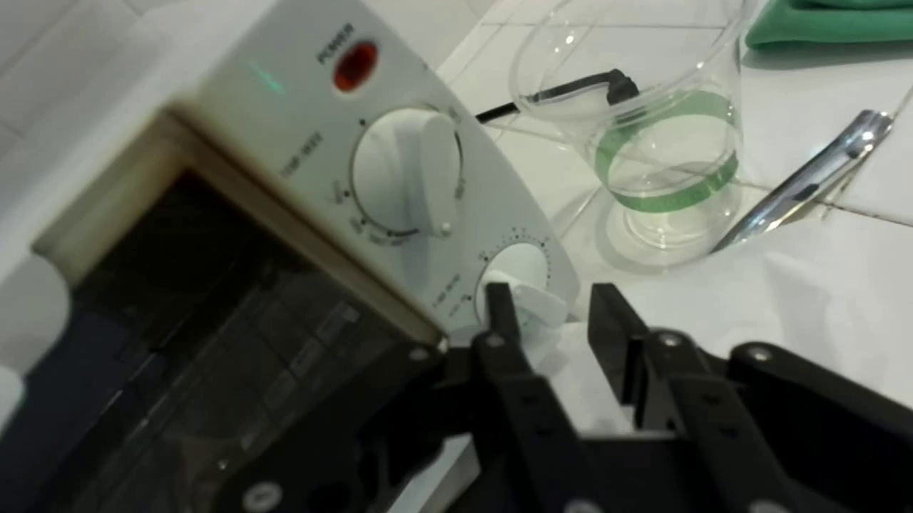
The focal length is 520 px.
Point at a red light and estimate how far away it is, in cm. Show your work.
Position in the image: (356, 65)
Edge pixels: (336, 86), (375, 47)
Size in pixels = sqrt((375 - 336)**2 + (86 - 47)**2) = 55 px
Physical size ~ 1.6 cm
Distance = focal length * physical size / size in pixels = 520 * 1.6 / 55 = 15.1 cm
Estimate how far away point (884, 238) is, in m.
0.229
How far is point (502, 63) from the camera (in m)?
0.472
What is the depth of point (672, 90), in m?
0.181
